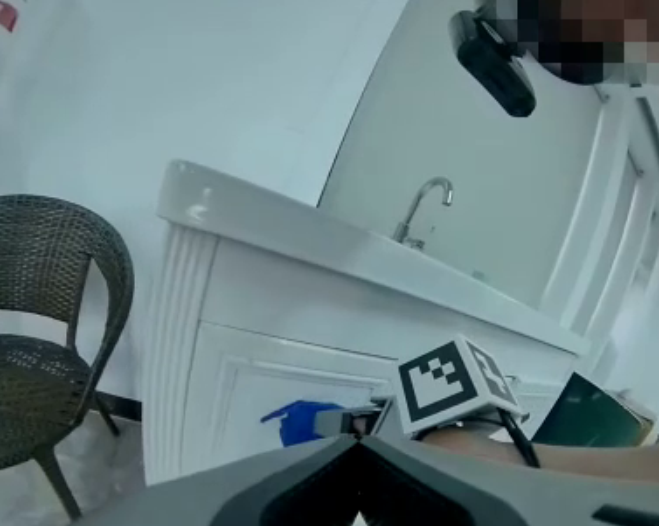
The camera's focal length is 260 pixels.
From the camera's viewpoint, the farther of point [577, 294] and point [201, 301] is point [577, 294].
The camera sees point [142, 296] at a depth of 69.7 cm.
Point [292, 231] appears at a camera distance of 24.1 cm.
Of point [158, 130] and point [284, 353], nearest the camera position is point [284, 353].
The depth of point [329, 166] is 76.7 cm.
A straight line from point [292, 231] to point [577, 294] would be 195.0 cm long.
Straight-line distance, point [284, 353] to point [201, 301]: 11.0 cm.
